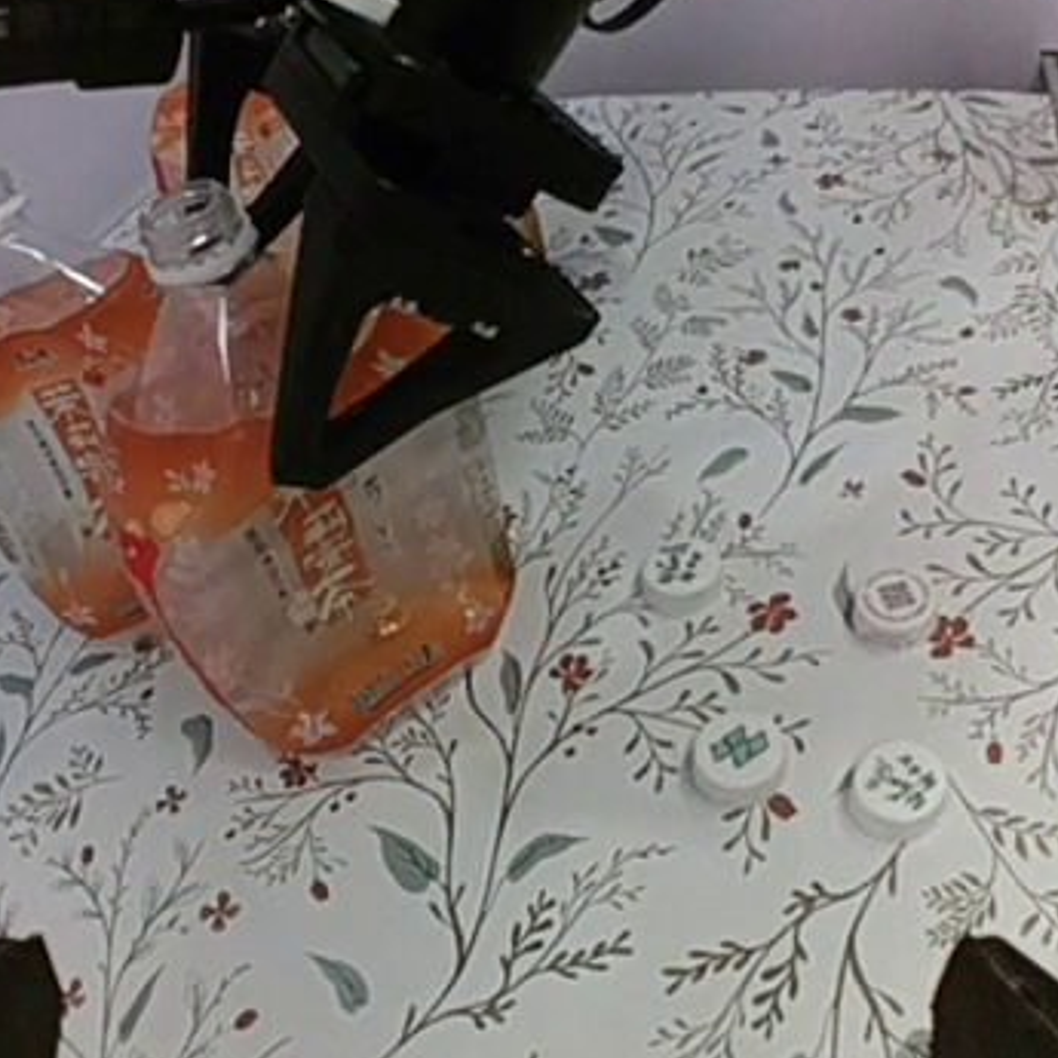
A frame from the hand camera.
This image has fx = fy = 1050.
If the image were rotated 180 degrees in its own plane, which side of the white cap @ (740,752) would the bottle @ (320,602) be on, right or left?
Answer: right
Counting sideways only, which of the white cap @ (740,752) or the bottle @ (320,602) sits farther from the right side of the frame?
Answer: the bottle
